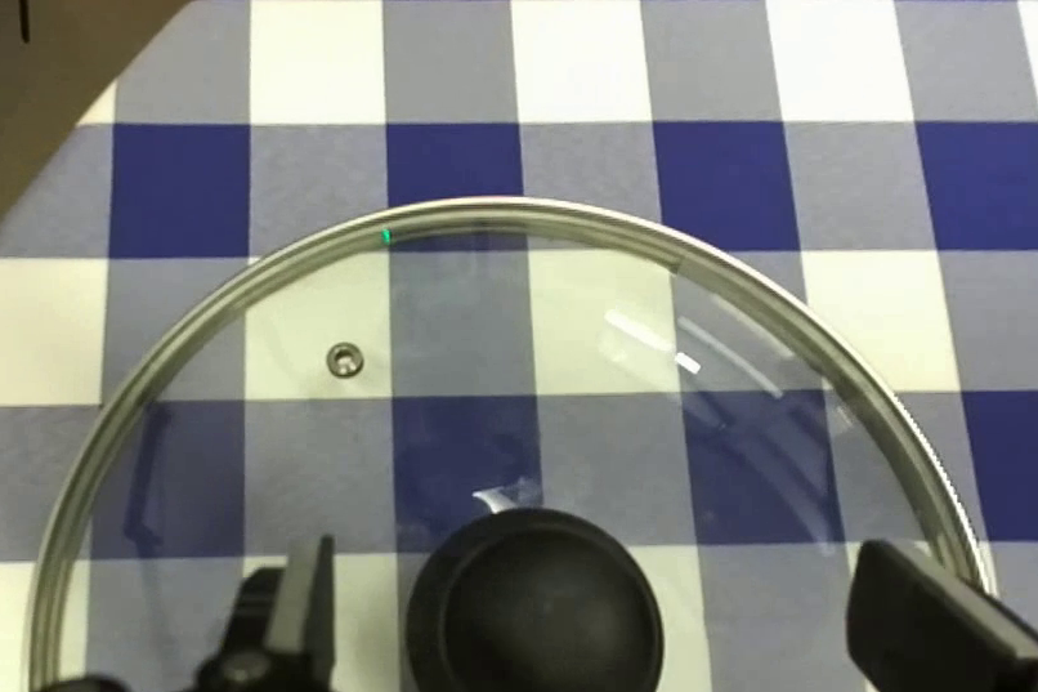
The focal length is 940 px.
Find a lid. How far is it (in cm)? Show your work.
Location: (487, 356)
Edges: (104, 408), (987, 578)
Size in the image = √((987 − 104)² + (578 − 408)²) = 899 px
Real size ≈ 23.6 cm
Depth = focal length × real size ÷ size in the image = 940 × 23.6 ÷ 899 = 24.7 cm
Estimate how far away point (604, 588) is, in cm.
19.7
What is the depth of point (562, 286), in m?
0.269
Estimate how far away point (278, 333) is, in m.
0.264
